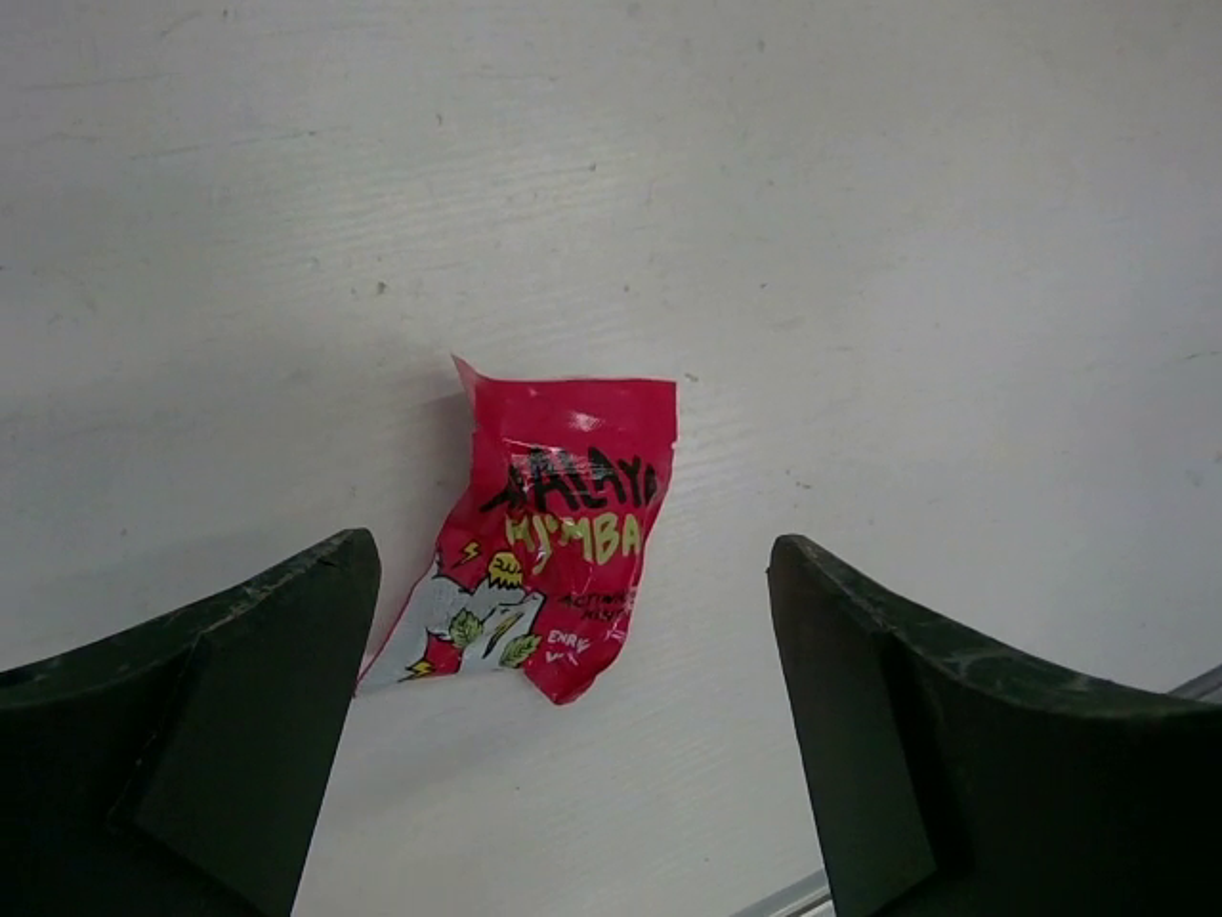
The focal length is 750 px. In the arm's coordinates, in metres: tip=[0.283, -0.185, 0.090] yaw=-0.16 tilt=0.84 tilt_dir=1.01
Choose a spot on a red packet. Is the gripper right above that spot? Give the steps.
Red packet: pixel (545, 554)
Going straight down, the gripper lands at: (511, 513)
Error right in the picture ≈ 0.010 m
Error up in the picture ≈ -0.013 m
Picture right, in the arm's axes = (cos(yaw), sin(yaw)) = (cos(-0.16), sin(-0.16)) = (0.987, -0.159)
Picture up, in the arm's axes = (-sin(yaw), cos(yaw)) = (0.159, 0.987)
Move = error right * picture right + error up * picture up = 0.010 * (0.987, -0.159) + (-0.013) * (0.159, 0.987) = (0.008, -0.014) m
Goal = tip + move = (0.283, -0.185) + (0.008, -0.014) = (0.291, -0.199) m
Distance to move = sqrt(0.008^2 + (-0.014)^2) = 0.016 m
Lined up (within 0.02 m)? 0.016 < 0.02, so yes
